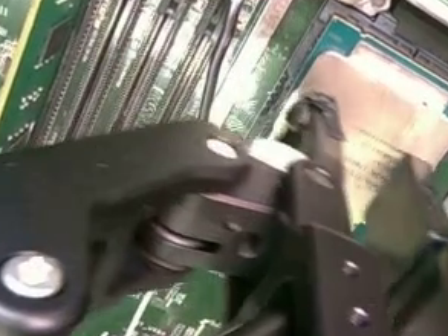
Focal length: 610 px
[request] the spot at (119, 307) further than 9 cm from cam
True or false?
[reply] True.
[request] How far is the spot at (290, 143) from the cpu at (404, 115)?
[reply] 3.4 cm.
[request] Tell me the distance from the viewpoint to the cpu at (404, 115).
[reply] 15.3 cm.
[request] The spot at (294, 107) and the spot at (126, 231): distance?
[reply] 6.4 cm.
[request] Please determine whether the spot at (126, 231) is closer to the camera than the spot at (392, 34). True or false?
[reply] True.
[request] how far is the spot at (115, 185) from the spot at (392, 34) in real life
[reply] 8.8 cm.
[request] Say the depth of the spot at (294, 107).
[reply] 14.9 cm.
